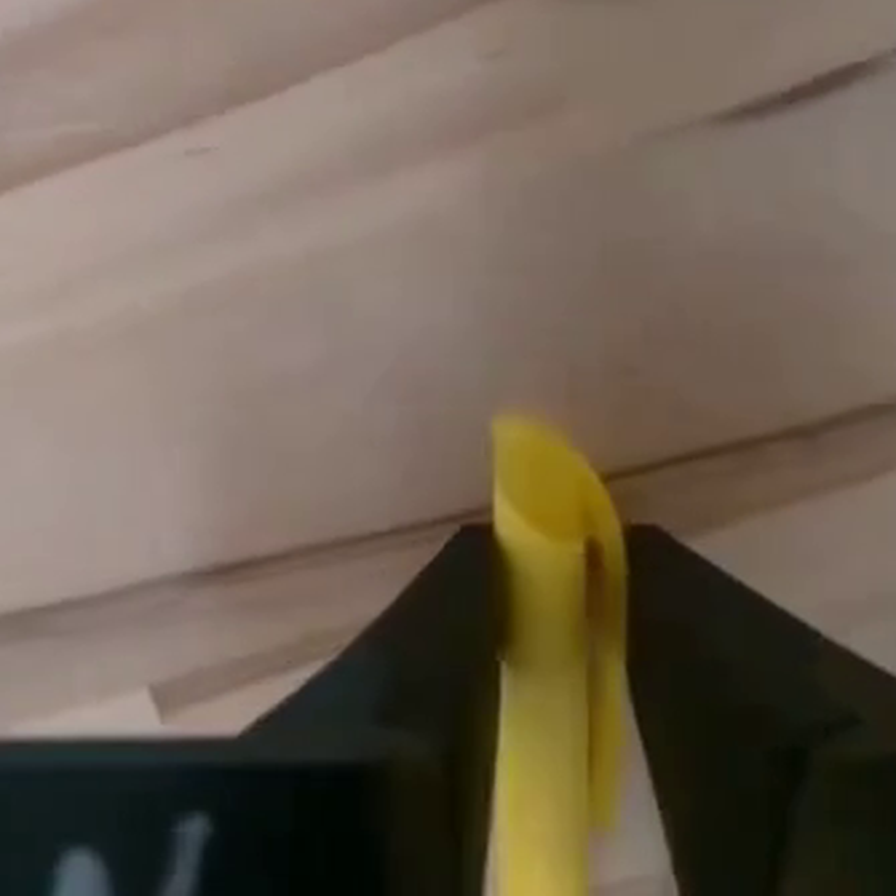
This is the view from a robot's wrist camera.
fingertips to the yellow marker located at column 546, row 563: 1.5 cm
